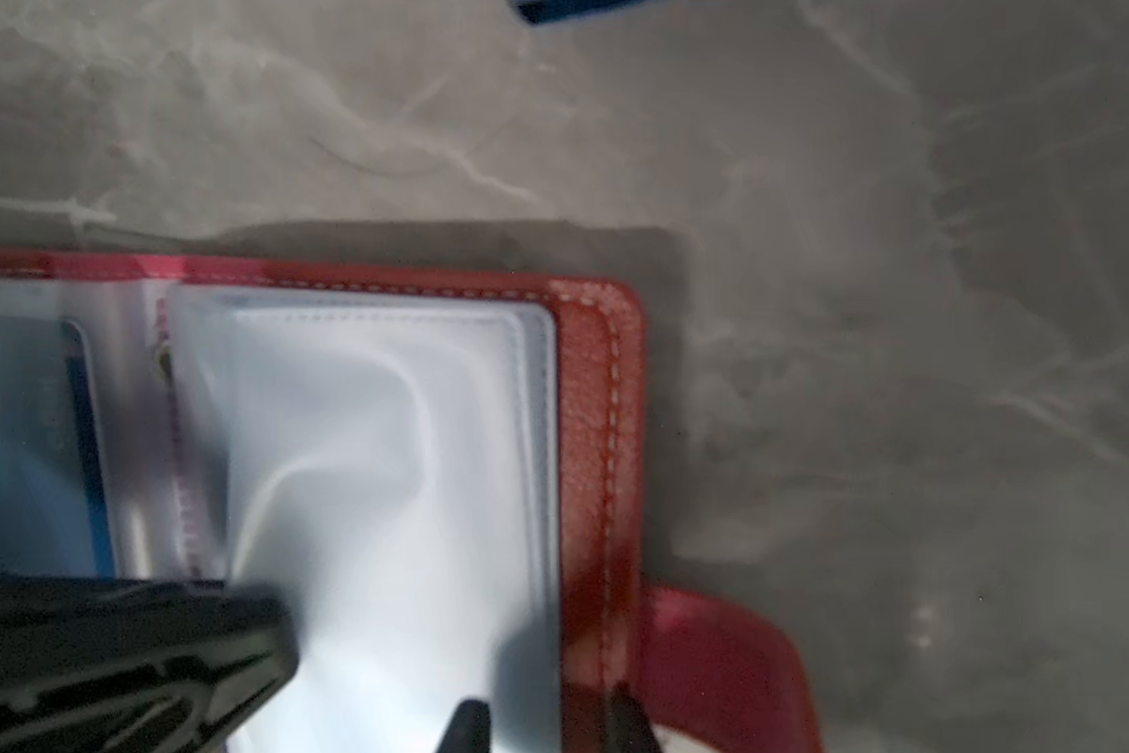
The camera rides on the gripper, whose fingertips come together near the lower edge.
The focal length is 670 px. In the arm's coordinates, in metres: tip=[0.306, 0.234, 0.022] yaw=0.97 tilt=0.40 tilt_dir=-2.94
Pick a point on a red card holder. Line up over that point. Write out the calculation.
Red card holder: at (586, 446)
Going straight down, the gripper lands at: (537, 709)
Offset right in the image ≈ 0.006 m
Offset up in the image ≈ 0.039 m
Image right, in the arm's axes = (cos(yaw), sin(yaw)) = (cos(0.97), sin(0.97)) = (0.565, 0.825)
Image up, in the arm's axes = (-sin(yaw), cos(yaw)) = (-0.825, 0.565)
Move = offset right * image right + offset up * image up = 0.006 * (0.565, 0.825) + 0.039 * (-0.825, 0.565) = (-0.029, 0.027) m
Target = tip + move = (0.306, 0.234) + (-0.029, 0.027) = (0.277, 0.261) m
Distance to move = sqrt((-0.029)^2 + 0.027^2) = 0.040 m
Already lined up (within 0.02 m)? 0.040 >= 0.02, so no
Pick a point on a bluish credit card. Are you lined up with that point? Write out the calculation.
Bluish credit card: at (1, 446)
Going straight down, the gripper lands at: (537, 709)
Offset right in the image ≈ -0.102 m
Offset up in the image ≈ 0.030 m
Image right, in the arm's axes = (cos(yaw), sin(yaw)) = (cos(0.97), sin(0.97)) = (0.565, 0.825)
Image up, in the arm's axes = (-sin(yaw), cos(yaw)) = (-0.825, 0.565)
Move = offset right * image right + offset up * image up = -0.102 * (0.565, 0.825) + 0.030 * (-0.825, 0.565) = (-0.082, -0.067) m
Target = tip + move = (0.306, 0.234) + (-0.082, -0.067) = (0.224, 0.167) m
Distance to move = sqrt((-0.082)^2 + (-0.067)^2) = 0.106 m
Lined up (within 0.02 m)? 0.106 >= 0.02, so no
